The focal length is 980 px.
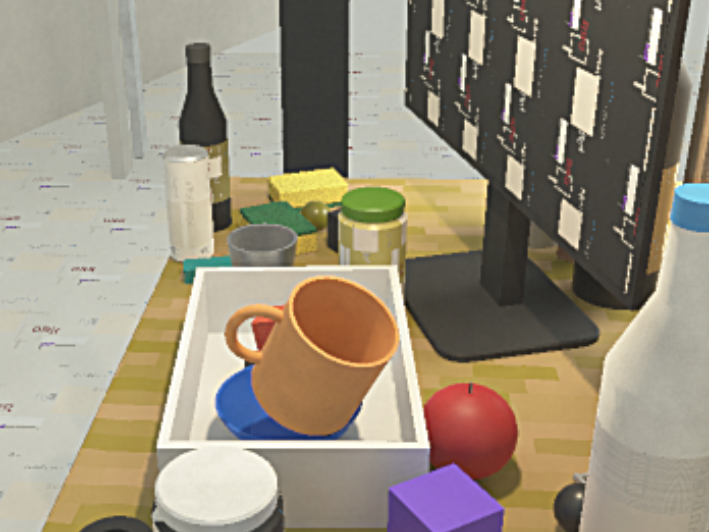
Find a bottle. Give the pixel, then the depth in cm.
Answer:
(206, 129), 117.8 cm

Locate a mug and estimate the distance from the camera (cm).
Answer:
(306, 371), 73.6 cm

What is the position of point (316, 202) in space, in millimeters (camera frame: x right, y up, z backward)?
(-48, 79, -1225)

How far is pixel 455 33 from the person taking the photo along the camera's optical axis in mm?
1059

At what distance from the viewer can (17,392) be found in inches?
92.73

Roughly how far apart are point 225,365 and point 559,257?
443mm

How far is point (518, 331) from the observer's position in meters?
1.005

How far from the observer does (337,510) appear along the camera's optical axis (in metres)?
0.743

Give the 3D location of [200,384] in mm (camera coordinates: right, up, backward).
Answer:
(-146, -112, -920)

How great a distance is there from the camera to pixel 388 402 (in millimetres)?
899

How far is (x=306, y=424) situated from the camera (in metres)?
0.771

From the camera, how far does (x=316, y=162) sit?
8.588 ft

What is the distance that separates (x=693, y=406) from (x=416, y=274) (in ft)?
1.826

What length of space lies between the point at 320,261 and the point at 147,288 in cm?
178.9

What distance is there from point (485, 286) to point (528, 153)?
0.205 meters

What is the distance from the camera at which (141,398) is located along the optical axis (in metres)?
0.902
